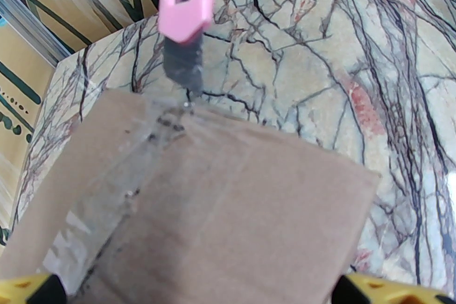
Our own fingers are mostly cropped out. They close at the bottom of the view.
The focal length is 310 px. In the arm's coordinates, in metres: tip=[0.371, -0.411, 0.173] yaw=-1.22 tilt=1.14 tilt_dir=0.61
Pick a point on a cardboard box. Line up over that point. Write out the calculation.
Cardboard box: at (206, 288)
Going straight down, the gripper lands at: (183, 286)
Offset right in the picture: about 0.012 m
Offset up in the picture: about -0.002 m
Picture right, in the arm's axes = (cos(yaw), sin(yaw)) = (cos(-1.22), sin(-1.22)) = (0.344, -0.939)
Picture up, in the arm's axes = (-sin(yaw), cos(yaw)) = (0.939, 0.344)
Move = offset right * picture right + offset up * picture up = 0.012 * (0.344, -0.939) + (-0.002) * (0.939, 0.344) = (0.002, -0.012) m
Goal = tip + move = (0.371, -0.411) + (0.002, -0.012) = (0.373, -0.423) m
Length of the move = sqrt(0.002^2 + (-0.012)^2) = 0.012 m
Lined up to begin with (within 0.02 m)? 0.012 < 0.02, so yes
